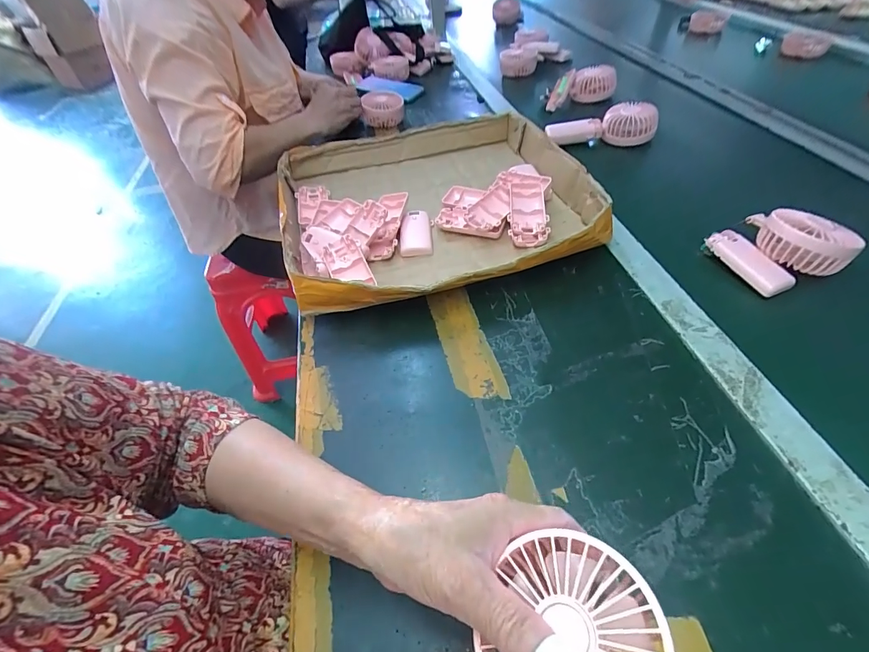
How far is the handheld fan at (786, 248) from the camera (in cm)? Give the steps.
Opposite edges: (704, 239), (865, 245)
Real size ≈ 18.1 cm
Apparent size = √((865 − 704)² + (245 − 239)²) = 161 px
Focal length ≈ 400 px
Depth = focal length × real size ÷ apparent size = 400 × 18.1 ÷ 161 = 45.0 cm
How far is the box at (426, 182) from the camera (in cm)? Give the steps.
Opposite edges: (285, 264), (612, 198)
Real size ≈ 47.6 cm
Apparent size = √((612 − 285)² + (264 − 198)²) = 334 px
Depth = focal length × real size ÷ apparent size = 400 × 47.6 ÷ 334 = 57.0 cm
